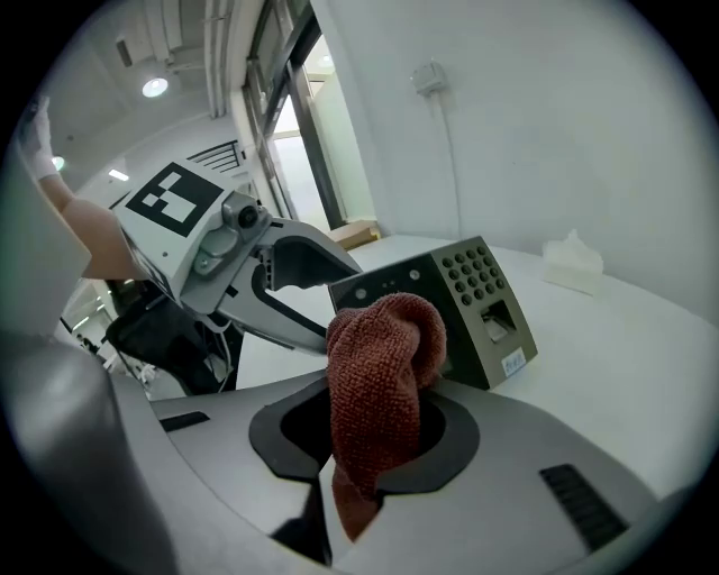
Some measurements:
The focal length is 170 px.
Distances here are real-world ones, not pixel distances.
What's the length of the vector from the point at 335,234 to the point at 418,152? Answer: I'd say 49.0cm.
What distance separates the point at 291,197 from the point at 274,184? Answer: Roughly 91.0cm.
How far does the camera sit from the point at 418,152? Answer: Maybe 45.3cm.
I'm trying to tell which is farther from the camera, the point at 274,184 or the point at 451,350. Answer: The point at 274,184 sits farther back.
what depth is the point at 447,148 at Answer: Its depth is about 38.3cm.
